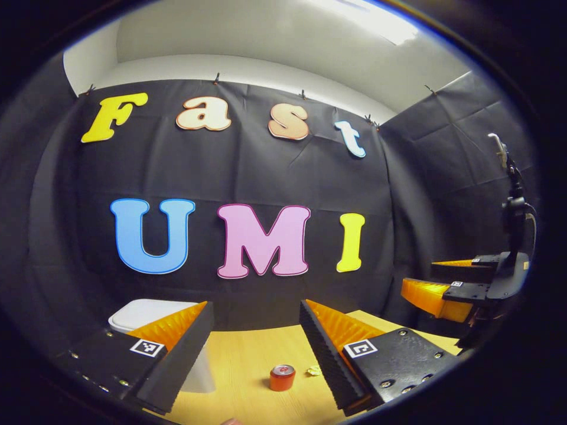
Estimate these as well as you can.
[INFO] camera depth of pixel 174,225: 58.7 cm.
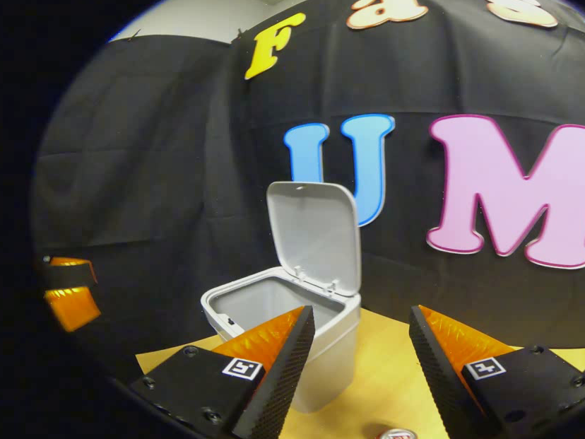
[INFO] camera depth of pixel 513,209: 24.5 cm.
